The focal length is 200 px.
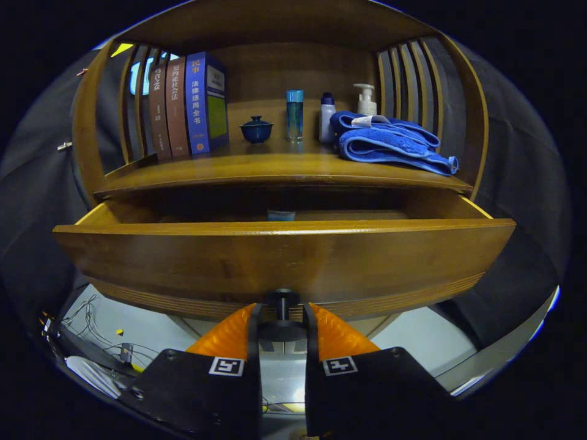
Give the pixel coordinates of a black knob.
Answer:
[283,299]

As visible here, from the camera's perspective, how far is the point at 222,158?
279mm

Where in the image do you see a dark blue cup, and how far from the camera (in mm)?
[256,129], 377 mm

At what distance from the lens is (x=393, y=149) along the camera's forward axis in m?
0.229

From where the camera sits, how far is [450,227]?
0.115 m

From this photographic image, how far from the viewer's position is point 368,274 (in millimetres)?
130

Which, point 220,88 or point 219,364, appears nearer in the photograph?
point 219,364

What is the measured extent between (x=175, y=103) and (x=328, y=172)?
13.61 inches

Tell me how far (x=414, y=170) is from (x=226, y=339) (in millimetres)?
301

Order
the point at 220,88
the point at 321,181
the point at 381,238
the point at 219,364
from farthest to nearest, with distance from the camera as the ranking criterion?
the point at 220,88, the point at 321,181, the point at 381,238, the point at 219,364

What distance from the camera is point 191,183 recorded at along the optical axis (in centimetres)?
18.7

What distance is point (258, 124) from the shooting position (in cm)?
37.8

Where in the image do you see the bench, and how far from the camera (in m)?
(280, 168), 0.215 m

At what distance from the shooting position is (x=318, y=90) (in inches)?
16.84

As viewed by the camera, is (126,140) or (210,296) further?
(126,140)

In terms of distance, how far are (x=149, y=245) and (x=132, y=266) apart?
43mm

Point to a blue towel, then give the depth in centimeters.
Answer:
(393,146), 22.7 centimeters

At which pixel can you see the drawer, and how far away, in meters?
(280, 260), 0.119 meters

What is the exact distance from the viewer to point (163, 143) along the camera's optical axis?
321 mm

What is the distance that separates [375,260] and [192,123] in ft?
1.312

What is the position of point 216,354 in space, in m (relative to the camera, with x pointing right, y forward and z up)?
(-0.036, 0.068, -0.072)

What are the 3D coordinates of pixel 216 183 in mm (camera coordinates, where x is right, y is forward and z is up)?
(-77, 188, 43)
